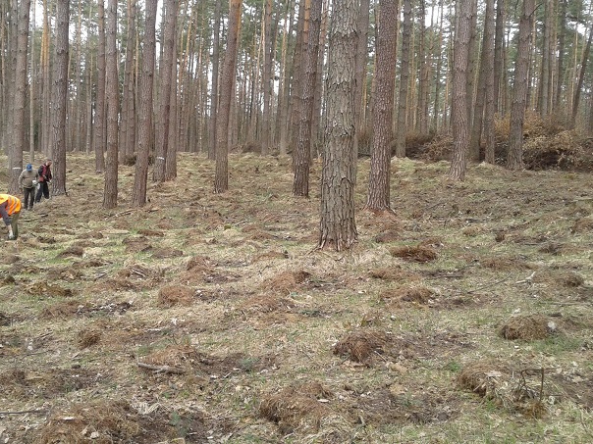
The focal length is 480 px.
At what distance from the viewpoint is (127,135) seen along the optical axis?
83.0 feet

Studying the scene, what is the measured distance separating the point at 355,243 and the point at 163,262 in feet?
10.3

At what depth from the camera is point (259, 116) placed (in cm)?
4435

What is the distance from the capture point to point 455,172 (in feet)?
44.1

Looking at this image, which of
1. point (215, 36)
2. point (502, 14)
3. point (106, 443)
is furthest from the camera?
point (215, 36)

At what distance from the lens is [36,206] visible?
48.5ft

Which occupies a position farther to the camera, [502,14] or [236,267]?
[502,14]

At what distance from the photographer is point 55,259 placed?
828cm

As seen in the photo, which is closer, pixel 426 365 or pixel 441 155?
pixel 426 365

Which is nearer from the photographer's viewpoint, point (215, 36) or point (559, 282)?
point (559, 282)

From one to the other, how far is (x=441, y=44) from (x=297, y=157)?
1152 inches

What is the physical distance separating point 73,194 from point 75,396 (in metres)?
14.9

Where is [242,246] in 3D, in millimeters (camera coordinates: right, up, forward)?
(-943, -425, 8268)

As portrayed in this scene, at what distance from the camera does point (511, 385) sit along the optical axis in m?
3.24

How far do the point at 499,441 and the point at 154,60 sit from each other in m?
13.9

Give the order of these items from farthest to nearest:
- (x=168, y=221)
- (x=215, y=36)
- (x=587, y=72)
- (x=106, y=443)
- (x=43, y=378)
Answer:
1. (x=587, y=72)
2. (x=215, y=36)
3. (x=168, y=221)
4. (x=43, y=378)
5. (x=106, y=443)

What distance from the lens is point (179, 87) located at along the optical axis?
2855 centimetres

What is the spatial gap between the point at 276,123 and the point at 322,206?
3278cm

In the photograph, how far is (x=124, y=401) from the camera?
3.37m

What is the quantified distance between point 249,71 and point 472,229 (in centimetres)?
3420

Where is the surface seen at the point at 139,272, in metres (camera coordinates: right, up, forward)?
(-2.33, -0.76, 7.11)

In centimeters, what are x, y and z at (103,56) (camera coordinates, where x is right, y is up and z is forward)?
(-726, 624, 1797)

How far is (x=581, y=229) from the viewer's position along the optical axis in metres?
7.24
